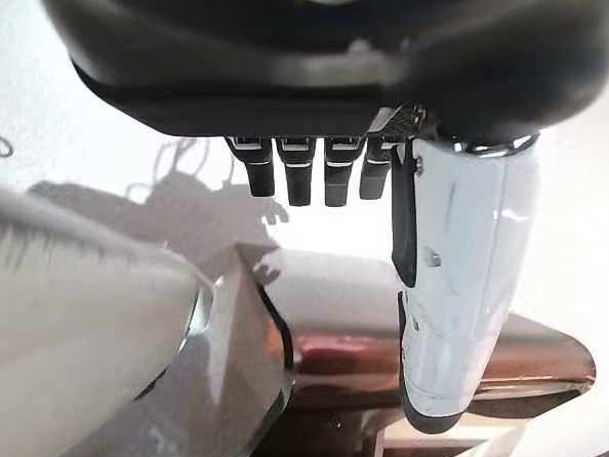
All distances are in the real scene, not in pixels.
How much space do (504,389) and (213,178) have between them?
0.459 meters

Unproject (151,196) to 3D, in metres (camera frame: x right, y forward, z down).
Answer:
(-0.224, 0.501, -0.047)

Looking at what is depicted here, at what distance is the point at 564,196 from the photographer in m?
0.732

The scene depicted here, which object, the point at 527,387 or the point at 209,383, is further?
the point at 209,383

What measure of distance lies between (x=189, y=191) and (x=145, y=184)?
6.0 cm

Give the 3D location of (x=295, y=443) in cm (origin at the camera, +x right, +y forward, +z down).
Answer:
(-0.5, 21.1, 13.5)

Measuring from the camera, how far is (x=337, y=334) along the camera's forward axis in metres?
0.192

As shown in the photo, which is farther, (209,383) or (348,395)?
(209,383)

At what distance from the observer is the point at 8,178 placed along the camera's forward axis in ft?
1.486

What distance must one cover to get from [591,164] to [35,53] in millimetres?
1112

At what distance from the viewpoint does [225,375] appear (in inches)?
20.03

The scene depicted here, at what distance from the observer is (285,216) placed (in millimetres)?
565

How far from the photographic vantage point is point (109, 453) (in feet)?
1.483

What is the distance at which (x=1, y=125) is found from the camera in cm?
45.6

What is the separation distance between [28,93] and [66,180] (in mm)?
128

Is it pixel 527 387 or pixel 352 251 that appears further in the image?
pixel 352 251

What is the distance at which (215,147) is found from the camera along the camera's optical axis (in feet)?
1.769

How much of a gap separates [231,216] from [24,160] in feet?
0.907

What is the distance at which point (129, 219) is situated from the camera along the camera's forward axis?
1.605ft

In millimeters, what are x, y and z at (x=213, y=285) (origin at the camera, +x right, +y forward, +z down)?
(-137, 517, 87)

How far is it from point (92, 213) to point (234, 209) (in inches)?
7.53
